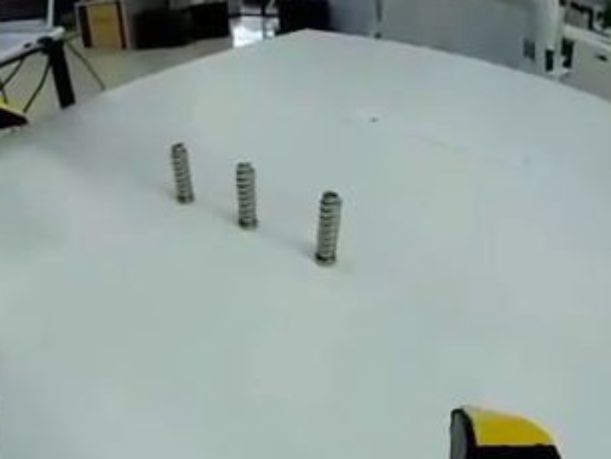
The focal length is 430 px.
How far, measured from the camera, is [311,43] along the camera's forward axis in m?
1.03

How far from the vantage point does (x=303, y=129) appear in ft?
1.78

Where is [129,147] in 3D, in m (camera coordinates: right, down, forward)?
(-0.220, -0.106, 0.497)

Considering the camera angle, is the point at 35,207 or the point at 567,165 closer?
the point at 35,207

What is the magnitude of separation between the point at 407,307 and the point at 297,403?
108mm

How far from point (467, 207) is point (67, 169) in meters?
0.45

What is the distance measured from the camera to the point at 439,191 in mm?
424

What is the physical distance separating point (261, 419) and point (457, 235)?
0.24m

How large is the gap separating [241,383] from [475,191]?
31.9cm

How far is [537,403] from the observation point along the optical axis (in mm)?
223

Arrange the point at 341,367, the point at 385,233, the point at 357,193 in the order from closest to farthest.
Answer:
the point at 341,367 < the point at 385,233 < the point at 357,193

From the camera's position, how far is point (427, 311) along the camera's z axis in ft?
0.95

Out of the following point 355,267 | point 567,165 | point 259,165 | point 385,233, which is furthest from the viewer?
point 567,165

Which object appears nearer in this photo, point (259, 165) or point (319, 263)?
point (319, 263)

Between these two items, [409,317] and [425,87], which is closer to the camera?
[409,317]

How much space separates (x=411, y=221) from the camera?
1.237 feet

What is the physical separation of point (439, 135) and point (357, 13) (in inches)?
171.08

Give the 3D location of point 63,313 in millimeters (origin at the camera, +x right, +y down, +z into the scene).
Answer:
(-172, 62, 266)

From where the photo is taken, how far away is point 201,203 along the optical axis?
0.39m

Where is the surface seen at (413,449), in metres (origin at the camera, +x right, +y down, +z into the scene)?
(0.064, 0.117, 0.203)

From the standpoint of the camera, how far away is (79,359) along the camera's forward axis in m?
0.23

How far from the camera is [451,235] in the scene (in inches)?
14.28

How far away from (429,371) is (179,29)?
5.09 metres
